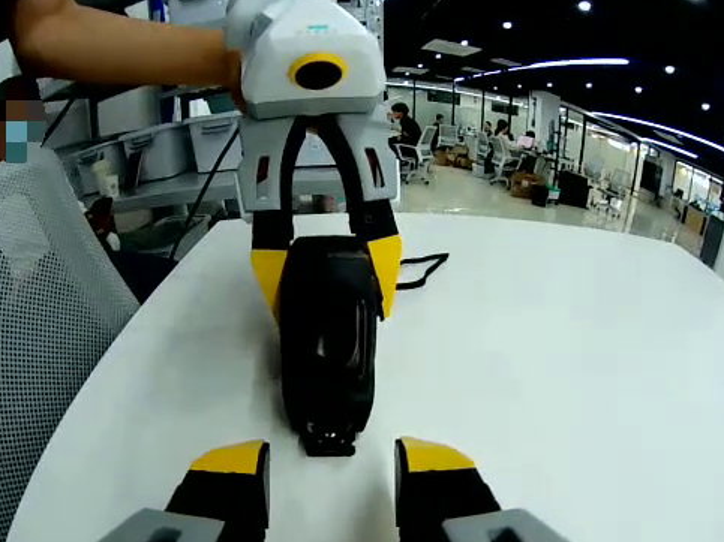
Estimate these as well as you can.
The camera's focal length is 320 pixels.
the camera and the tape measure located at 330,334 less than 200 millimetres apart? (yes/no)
Yes.
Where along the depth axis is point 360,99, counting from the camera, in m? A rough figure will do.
I'd estimate 0.16 metres.
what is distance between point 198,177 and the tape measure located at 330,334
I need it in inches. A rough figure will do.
Estimated: 46 inches.
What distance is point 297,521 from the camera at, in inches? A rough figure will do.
Point 297,521 sits about 4 inches away.
